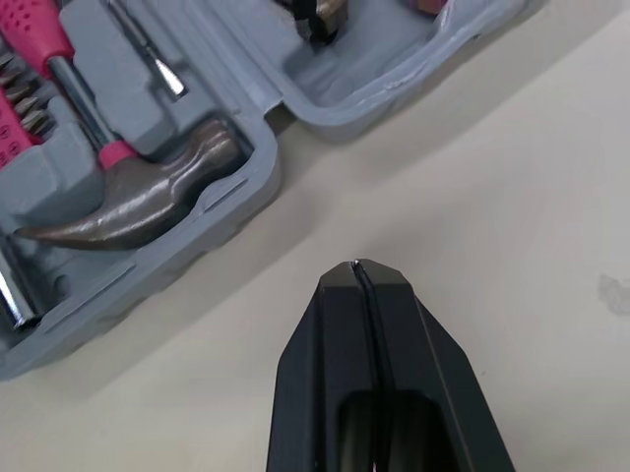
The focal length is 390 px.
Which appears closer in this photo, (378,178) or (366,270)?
(366,270)

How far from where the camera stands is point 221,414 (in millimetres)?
127

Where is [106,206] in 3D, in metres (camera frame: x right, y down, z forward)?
(-0.066, -0.010, 0.122)

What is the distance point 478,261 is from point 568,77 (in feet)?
0.23

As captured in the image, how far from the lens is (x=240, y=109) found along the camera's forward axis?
0.12m

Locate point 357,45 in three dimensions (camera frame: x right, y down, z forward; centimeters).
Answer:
(1.4, -6.6, 13.4)

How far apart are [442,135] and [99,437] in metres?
0.16

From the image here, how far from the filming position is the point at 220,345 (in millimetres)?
131

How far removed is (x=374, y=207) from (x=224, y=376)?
75 mm

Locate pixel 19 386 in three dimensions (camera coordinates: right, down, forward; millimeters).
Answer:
(-108, 54, 140)

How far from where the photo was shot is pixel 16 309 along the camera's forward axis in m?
0.12

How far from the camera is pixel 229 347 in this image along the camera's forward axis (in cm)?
13.1

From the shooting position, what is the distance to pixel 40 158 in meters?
0.13

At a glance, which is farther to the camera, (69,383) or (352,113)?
(69,383)

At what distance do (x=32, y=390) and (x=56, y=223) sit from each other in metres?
0.06

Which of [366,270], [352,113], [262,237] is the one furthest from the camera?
[262,237]

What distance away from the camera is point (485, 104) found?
13.3cm

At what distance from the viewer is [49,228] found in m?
0.12

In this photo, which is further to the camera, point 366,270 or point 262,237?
point 262,237

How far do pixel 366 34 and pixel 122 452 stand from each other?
16.5 cm

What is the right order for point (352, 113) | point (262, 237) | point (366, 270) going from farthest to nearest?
point (262, 237)
point (352, 113)
point (366, 270)

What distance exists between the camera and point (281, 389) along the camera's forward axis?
0.211 ft
